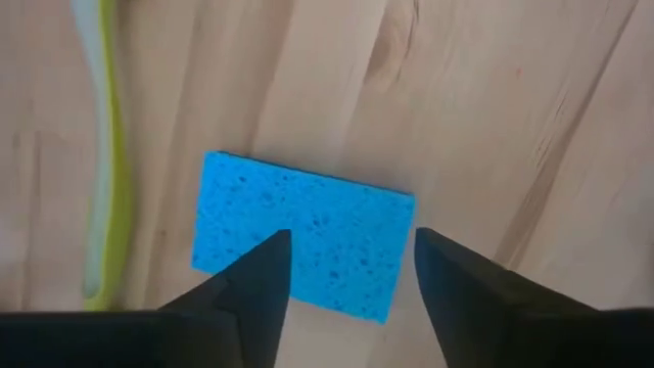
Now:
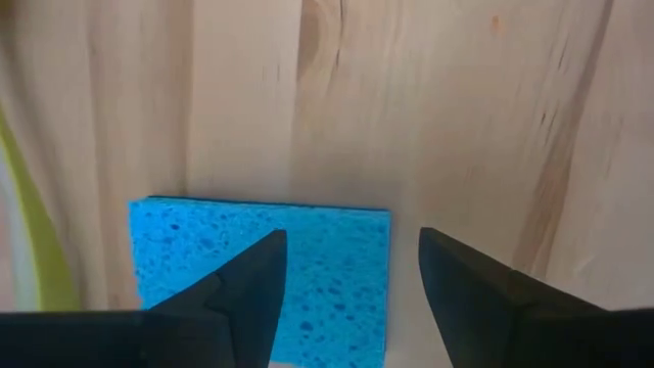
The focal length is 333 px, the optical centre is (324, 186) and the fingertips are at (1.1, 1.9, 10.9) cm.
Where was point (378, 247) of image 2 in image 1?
[404, 221]
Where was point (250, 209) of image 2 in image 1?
[309, 174]
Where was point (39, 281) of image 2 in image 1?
[112, 205]
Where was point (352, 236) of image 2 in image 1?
[386, 208]
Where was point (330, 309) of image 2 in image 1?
[356, 262]
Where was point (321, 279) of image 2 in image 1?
[354, 238]
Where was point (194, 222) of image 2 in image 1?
[260, 177]
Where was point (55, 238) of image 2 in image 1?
[129, 169]
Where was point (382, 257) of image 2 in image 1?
[406, 228]
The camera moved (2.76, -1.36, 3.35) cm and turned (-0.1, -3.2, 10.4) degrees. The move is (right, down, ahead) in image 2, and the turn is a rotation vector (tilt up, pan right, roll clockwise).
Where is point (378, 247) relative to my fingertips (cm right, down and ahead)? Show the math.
In image 1: (404, 221)
Lens distortion: small
Corrected for the turn = (404, 221) rotated by (0.1, 3.2, -10.4) degrees = (429, 204)
Disparity in x = 429 - 378 = 51 px
Pixels from centre = 429 - 324 = 105 px
Depth = (focal length * move right - pixels from centre * move ahead) / disparity = (333 * 2.76 - 105 * 3.35) / 51 = (919.08 - 351.75) / 51 = 567.33 / 51 = 11.1 cm
Right of the camera = (x - centre x) * depth / focal length = (378 - 324) * 11.1 / 333 = 1.8 cm
Down from the camera = (y - centre y) * depth / focal length = (247 - 186) * 11.1 / 333 = 2.0 cm
From the fingertips = (right, down, depth) - fingertips = (1.8, 2.0, 11.1) - (1.1, 1.9, 10.9) = (0.7, 0.1, 0.2) cm
Between the fingers? yes
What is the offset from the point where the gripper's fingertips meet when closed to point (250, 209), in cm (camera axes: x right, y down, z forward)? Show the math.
In image 1: (309, 174)
Lens distortion: small
Corrected for the turn = (309, 174) rotated by (0.1, 3.2, -10.4) degrees = (326, 175)
Disparity in x = 326 - 250 = 76 px
Pixels from centre = 326 - 324 = 2 px
Depth = (focal length * move right - pixels from centre * move ahead) / disparity = (333 * 2.76 - 2 * 3.35) / 76 = (919.08 - 6.7) / 76 = 912.38 / 76 = 12.0 cm
Right of the camera = (x - centre x) * depth / focal length = (250 - 324) * 12.0 / 333 = -2.7 cm
Down from the camera = (y - centre y) * depth / focal length = (209 - 186) * 12.0 / 333 = 0.8 cm
From the fingertips = (right, down, depth) - fingertips = (-2.7, 0.8, 12.0) - (1.1, 1.9, 10.9) = (-3.8, -1.1, 1.1) cm
Between the fingers? maybe
